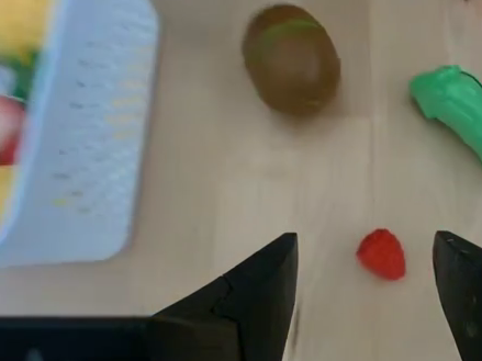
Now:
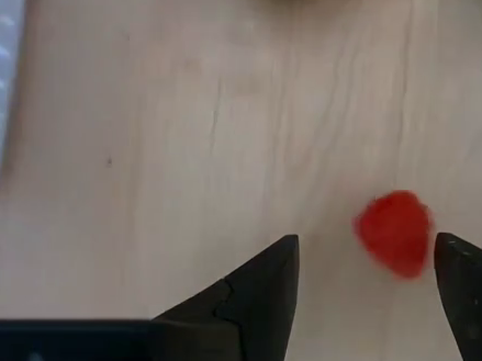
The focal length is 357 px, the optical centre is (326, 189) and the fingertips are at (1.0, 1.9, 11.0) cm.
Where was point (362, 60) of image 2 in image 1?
[346, 154]
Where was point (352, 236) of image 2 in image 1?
[352, 261]
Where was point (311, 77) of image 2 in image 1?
[316, 166]
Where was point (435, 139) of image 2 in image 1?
[394, 197]
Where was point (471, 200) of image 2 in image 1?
[422, 232]
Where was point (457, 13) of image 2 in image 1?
[398, 124]
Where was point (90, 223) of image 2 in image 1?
[184, 268]
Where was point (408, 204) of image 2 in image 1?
[386, 236]
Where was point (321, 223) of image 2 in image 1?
[330, 255]
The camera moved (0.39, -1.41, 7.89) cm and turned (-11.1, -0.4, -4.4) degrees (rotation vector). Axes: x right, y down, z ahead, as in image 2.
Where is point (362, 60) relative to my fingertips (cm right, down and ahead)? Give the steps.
In image 1: (346, 154)
Lens distortion: small
With the camera's turn undone = (346, 154) rotated by (11.1, 0.4, 4.4) degrees = (355, 84)
Parallax in y = 84 − 60 = 24 px
Pixels from centre = 84 − 189 = -105 px
Depth = (focal length × move down − pixels from centre × move ahead) ÷ parallax = (357 × (-1.41) − (-105) × 7.89) ÷ 24 = (-503.37 − (-828.45)) ÷ 24 = 325.08 ÷ 24 = 13.5 cm
Right of the camera = (x − centre x) × depth ÷ focal length = (362 − 326) × 13.5 ÷ 357 = 1.4 cm
Down from the camera = (y − centre y) × depth ÷ focal length = (60 − 189) × 13.5 ÷ 357 = -4.9 cm
From the fingertips = (right, down, depth) − fingertips = (1.4, -4.9, 13.5) − (1.0, 1.9, 11.0) = (0.4, -6.8, 2.5) cm
Is that point where the fingertips would close? no
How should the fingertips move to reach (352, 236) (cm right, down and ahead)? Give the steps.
In image 1: (352, 261)
Lens distortion: small
With the camera's turn undone = (352, 261) rotated by (11.1, 0.4, 4.4) degrees = (351, 193)
Parallax in y = 193 − 236 = -43 px
Pixels from centre = 193 − 189 = 4 px
Depth = (focal length × move down − pixels from centre × move ahead) ÷ parallax = (357 × (-1.41) − 4 × 7.89) ÷ (-43) = (-503.37 − 31.56) ÷ (-43) = -534.93 ÷ (-43) = 12.4 cm
Right of the camera = (x − centre x) × depth ÷ focal length = (352 − 326) × 12.4 ÷ 357 = 0.9 cm
Down from the camera = (y − centre y) × depth ÷ focal length = (236 − 189) × 12.4 ÷ 357 = 1.6 cm
From the fingertips = (right, down, depth) − fingertips = (0.9, 1.6, 12.4) − (1.0, 1.9, 11.0) = (-0.1, -0.3, 1.4) cm
Is that point where the fingertips would close? maybe
